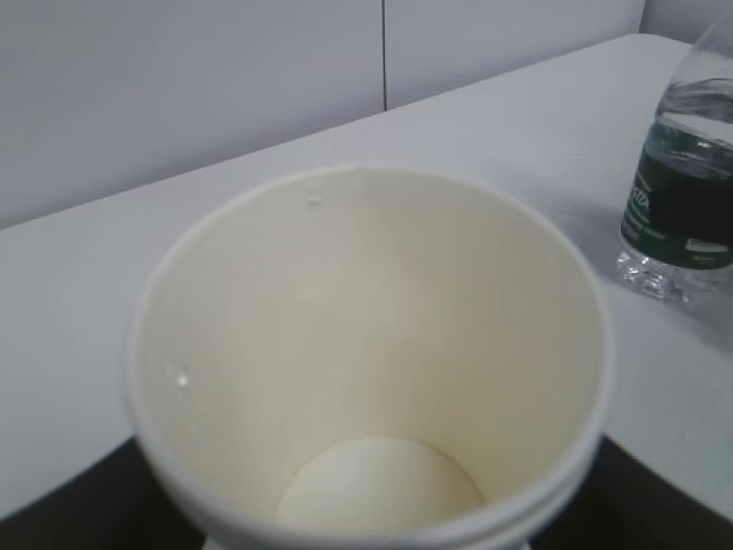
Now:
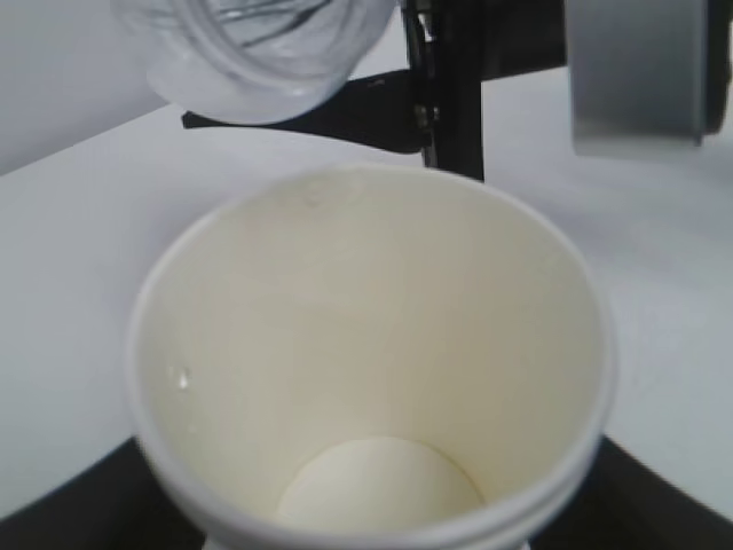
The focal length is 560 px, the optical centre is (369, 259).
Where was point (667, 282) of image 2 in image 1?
out of view
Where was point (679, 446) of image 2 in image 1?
out of view
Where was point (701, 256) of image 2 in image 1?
out of view
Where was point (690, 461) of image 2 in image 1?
out of view
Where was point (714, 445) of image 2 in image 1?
out of view
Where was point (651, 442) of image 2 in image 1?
out of view
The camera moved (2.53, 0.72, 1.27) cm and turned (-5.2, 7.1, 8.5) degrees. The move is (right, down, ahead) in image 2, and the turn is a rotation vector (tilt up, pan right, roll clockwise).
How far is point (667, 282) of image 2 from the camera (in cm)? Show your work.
Match in image 1: out of view, so can't triangulate
Estimated depth ~ 26.9 cm
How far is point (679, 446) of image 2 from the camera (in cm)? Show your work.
Match in image 1: out of view, so can't triangulate
Estimated depth ~ 20.5 cm
